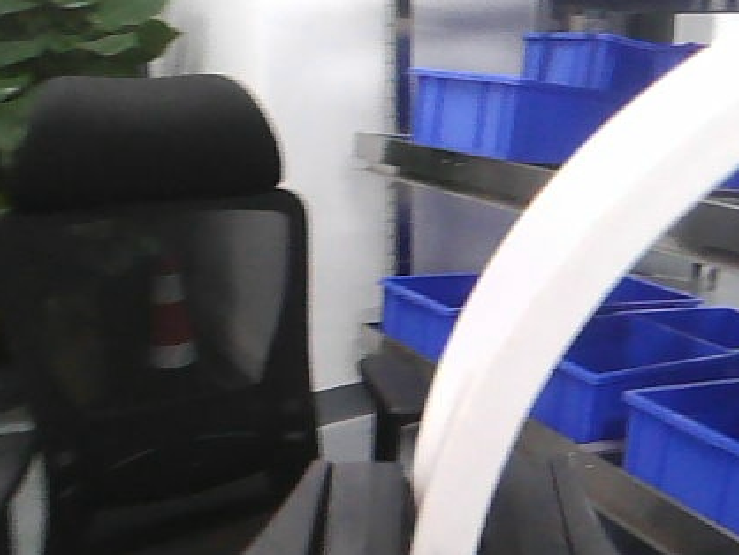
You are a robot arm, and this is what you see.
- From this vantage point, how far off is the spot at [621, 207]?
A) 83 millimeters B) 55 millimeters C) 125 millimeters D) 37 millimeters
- A) 83 millimeters
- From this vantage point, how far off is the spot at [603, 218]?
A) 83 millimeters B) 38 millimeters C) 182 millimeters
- A) 83 millimeters
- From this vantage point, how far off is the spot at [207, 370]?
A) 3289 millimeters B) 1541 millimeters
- B) 1541 millimeters
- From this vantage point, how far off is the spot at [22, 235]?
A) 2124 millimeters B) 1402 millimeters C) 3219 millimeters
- B) 1402 millimeters
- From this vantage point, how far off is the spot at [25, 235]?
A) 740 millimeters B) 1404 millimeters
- B) 1404 millimeters
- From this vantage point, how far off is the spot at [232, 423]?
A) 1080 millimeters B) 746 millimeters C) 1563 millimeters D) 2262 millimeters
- C) 1563 millimeters
